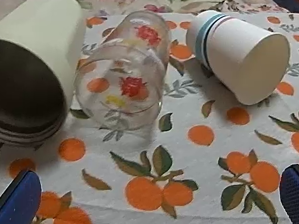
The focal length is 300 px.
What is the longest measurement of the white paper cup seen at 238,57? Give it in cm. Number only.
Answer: 10.0
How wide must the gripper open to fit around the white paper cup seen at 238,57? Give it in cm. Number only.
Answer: 6.0
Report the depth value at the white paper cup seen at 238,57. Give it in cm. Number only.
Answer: 23.2
